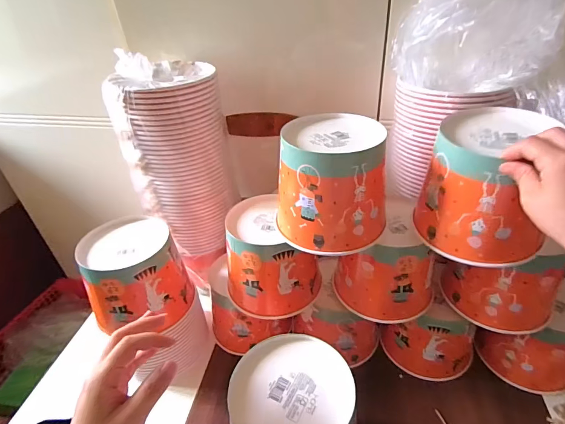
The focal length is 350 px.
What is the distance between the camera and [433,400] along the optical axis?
0.557 metres

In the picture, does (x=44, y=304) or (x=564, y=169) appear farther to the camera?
(x=44, y=304)

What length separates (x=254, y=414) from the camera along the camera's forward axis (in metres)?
0.345

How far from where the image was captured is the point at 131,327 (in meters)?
0.335

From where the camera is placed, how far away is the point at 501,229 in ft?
1.251

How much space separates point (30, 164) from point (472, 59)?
115.5 cm

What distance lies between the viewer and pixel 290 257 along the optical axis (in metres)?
0.498

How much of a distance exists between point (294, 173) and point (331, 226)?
0.262 feet

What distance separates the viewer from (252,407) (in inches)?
13.85

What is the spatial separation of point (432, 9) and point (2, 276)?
50.73 inches

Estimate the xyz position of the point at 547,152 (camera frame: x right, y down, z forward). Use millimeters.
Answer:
(226, -50, 292)

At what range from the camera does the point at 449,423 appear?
1.740 feet

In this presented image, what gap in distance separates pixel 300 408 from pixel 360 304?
21.0 cm

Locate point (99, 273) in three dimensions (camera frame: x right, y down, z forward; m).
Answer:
(-0.250, 0.085, 0.486)

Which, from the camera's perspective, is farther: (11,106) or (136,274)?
(11,106)

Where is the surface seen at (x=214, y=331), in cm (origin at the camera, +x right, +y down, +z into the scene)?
(-13.0, 22.9, 66.8)

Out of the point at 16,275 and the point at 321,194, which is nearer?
the point at 321,194

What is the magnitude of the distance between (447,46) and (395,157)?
6.77 inches

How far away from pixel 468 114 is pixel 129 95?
46.1 centimetres

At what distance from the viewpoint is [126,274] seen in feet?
1.633

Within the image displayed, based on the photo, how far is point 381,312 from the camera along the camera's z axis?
516 millimetres

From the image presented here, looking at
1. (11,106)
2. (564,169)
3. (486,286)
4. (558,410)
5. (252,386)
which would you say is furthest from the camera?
(11,106)

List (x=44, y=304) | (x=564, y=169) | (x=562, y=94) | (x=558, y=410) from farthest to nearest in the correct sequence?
(x=44, y=304) → (x=558, y=410) → (x=562, y=94) → (x=564, y=169)
